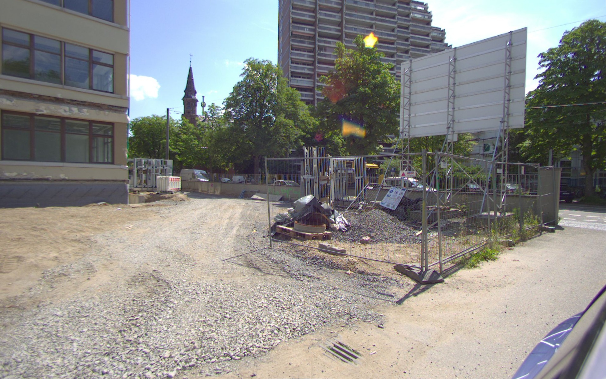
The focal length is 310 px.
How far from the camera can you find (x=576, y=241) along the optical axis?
7770 millimetres

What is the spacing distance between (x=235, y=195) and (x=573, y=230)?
22289 mm

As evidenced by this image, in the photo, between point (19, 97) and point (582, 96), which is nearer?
point (19, 97)

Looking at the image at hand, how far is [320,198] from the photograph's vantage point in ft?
32.9

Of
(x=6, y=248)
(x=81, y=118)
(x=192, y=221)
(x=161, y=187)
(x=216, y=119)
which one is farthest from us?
(x=216, y=119)

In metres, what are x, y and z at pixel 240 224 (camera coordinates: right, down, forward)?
(-1.90, 1.22, 10.25)

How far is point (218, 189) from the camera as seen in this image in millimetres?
29360

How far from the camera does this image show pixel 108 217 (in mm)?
11184

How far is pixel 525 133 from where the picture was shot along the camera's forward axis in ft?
102

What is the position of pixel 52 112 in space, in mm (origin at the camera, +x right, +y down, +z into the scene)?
(-13723, -3911, 17448)

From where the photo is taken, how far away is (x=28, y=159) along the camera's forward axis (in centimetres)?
1707

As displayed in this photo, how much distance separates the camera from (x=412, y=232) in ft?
28.3

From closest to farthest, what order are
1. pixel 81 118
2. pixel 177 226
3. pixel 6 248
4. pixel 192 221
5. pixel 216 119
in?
pixel 6 248
pixel 177 226
pixel 192 221
pixel 81 118
pixel 216 119

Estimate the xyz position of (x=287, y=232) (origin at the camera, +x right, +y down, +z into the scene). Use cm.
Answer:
(-28, 111, 772)

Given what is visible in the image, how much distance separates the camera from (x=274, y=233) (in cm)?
834

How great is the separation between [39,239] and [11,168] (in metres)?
12.6

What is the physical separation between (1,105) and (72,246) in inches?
577

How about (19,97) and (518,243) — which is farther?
(19,97)

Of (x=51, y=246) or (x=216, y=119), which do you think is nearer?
(x=51, y=246)

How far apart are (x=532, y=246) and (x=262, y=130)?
84.0 feet

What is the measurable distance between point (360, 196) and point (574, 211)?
12.2 meters

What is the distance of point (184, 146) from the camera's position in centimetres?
3750

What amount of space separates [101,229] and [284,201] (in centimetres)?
1335
